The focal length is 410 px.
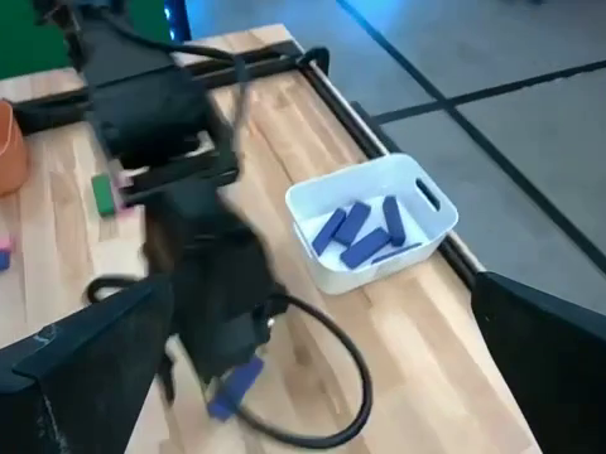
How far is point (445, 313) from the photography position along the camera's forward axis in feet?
1.73

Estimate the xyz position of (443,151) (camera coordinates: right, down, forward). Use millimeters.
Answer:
(661, -354, 1942)

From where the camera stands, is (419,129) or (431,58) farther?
(431,58)

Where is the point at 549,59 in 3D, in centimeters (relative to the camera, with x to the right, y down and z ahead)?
(147.8, -100.2, 246.4)

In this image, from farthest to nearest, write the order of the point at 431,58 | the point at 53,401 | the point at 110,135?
the point at 431,58
the point at 110,135
the point at 53,401

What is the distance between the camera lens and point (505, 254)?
1.61m

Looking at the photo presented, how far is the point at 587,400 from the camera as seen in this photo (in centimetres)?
7.4

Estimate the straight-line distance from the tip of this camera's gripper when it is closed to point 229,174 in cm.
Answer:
17.6

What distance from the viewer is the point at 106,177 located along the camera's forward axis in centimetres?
62.6

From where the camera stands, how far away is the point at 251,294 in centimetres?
24.1

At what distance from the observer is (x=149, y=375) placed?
0.09 metres

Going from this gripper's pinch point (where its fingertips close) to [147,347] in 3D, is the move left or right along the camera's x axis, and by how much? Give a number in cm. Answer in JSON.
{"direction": "left", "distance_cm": 4.2}

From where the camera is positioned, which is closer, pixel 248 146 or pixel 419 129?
pixel 248 146

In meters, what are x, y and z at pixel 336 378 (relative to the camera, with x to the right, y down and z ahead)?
(0.038, 0.175, 0.474)

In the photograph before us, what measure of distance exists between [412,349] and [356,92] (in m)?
1.91

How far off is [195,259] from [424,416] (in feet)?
1.17

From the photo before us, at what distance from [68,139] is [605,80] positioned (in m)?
2.80

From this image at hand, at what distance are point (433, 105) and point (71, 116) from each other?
1864mm

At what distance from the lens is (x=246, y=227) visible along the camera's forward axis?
22.9cm

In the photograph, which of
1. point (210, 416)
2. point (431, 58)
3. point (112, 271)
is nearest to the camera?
point (210, 416)

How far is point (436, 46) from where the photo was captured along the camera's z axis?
8.193 ft

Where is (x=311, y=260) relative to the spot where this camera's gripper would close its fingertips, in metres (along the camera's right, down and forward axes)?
(0.002, 0.024, 0.404)

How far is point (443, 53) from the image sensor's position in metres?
2.45

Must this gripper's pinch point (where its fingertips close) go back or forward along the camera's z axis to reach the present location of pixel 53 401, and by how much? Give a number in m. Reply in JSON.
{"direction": "back", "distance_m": 0.050}

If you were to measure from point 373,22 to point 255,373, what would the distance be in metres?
2.70

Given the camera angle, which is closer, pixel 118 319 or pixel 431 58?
pixel 118 319

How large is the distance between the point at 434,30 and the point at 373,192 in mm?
2444
